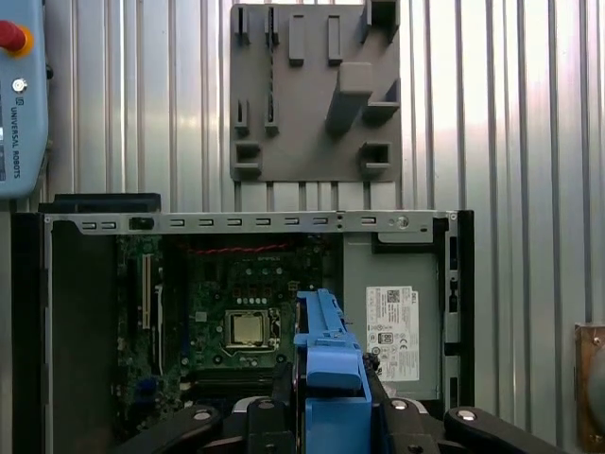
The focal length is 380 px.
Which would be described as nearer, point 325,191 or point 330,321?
point 330,321

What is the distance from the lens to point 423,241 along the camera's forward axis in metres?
0.29

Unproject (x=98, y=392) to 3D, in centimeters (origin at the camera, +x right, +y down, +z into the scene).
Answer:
(-21.8, 17.1, 39.5)

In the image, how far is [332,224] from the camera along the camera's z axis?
291mm

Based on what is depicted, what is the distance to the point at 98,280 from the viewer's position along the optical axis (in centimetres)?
39.8

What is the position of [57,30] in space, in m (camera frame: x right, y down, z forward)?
(-0.303, -0.247, 0.456)

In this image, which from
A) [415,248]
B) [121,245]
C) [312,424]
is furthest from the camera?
[121,245]

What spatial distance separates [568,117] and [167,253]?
507mm

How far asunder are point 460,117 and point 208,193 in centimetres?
32.6

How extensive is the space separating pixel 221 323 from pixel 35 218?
0.22 meters

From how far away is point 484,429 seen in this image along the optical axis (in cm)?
9.9

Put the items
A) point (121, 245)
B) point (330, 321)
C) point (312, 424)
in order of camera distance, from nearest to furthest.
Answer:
point (312, 424)
point (330, 321)
point (121, 245)

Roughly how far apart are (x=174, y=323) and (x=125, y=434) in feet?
0.52

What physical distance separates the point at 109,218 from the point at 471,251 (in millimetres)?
282

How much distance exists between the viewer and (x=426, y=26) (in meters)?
0.46

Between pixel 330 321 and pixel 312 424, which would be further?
pixel 330 321

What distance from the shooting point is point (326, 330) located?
0.543ft

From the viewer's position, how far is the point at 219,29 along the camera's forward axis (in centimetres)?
45.9

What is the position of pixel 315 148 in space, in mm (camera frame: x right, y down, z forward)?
(15, -101, 454)

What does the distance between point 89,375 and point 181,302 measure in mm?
112

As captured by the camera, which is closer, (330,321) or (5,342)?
(330,321)

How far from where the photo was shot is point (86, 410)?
366mm

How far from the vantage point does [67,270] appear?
1.054ft
